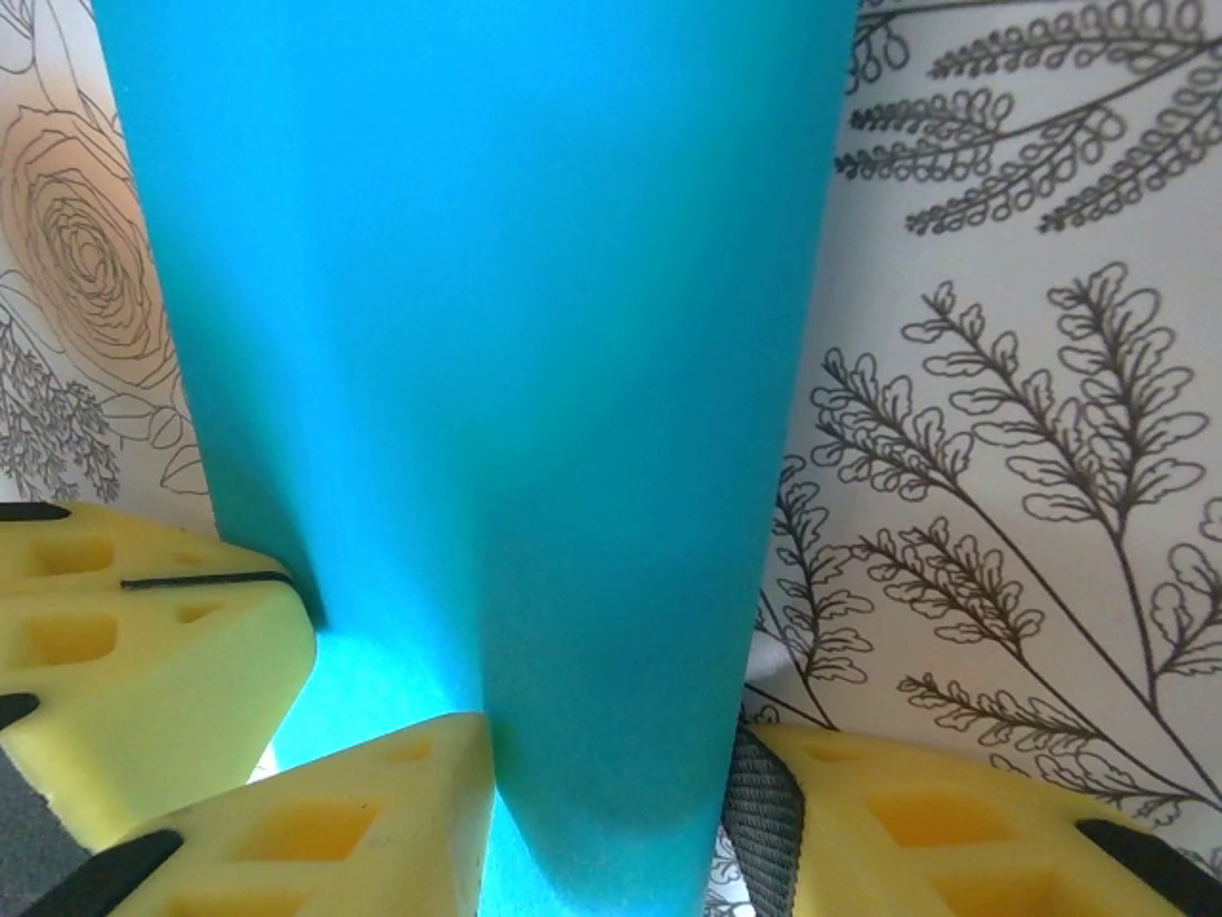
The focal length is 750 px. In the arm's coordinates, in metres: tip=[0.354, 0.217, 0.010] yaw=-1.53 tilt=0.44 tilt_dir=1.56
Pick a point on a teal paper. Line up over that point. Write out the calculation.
Teal paper: at (485, 249)
Where the gripper would land: (626, 742)
Offset right in the image ~ -0.012 m
Offset up in the image ~ 0.061 m
Image right, in the arm's axes = (cos(yaw), sin(yaw)) = (cos(-1.53), sin(-1.53)) = (0.041, -0.999)
Image up, in the arm's axes = (-sin(yaw), cos(yaw)) = (0.999, 0.041)
Move = offset right * image right + offset up * image up = -0.012 * (0.041, -0.999) + 0.061 * (0.999, 0.041) = (0.060, 0.014) m
New position = tip + move = (0.354, 0.217) + (0.060, 0.014) = (0.414, 0.231) m
Length of the move = sqrt(0.060**2 + 0.014**2) = 0.062 m
Lined up before the move (within 0.02 m)? 0.062 >= 0.02, so no
